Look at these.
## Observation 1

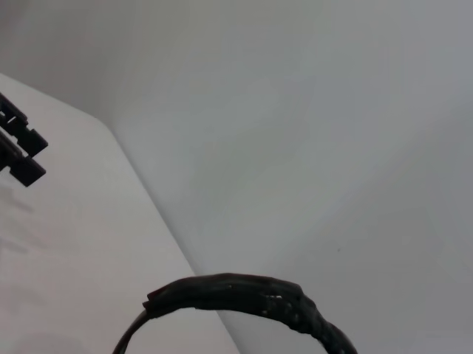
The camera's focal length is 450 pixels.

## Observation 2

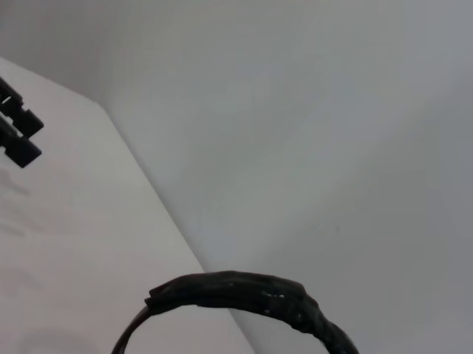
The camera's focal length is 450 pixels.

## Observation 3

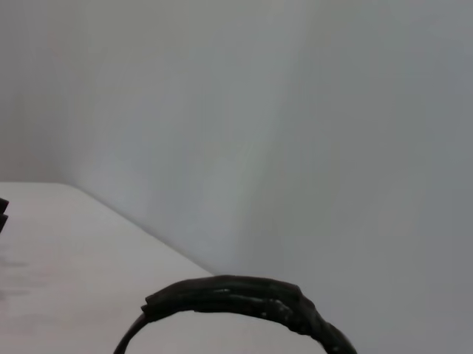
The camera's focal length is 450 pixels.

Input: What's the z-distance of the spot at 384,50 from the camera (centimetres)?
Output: 45.4 centimetres
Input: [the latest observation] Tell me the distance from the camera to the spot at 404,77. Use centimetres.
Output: 44.1 centimetres
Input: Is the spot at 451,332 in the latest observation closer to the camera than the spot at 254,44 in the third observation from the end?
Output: yes
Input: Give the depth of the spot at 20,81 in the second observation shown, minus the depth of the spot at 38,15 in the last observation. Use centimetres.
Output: -28.5 centimetres
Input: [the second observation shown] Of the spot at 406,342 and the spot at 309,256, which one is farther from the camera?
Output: the spot at 309,256
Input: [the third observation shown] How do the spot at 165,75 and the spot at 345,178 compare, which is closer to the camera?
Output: the spot at 345,178
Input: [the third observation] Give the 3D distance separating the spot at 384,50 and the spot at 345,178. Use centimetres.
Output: 13.7 centimetres
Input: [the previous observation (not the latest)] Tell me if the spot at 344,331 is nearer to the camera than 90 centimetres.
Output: yes
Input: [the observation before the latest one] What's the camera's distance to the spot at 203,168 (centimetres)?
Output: 61.0 centimetres
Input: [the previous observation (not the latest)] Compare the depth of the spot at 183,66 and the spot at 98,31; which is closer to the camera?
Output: the spot at 183,66
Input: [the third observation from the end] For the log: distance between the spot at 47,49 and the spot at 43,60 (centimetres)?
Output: 2.4 centimetres
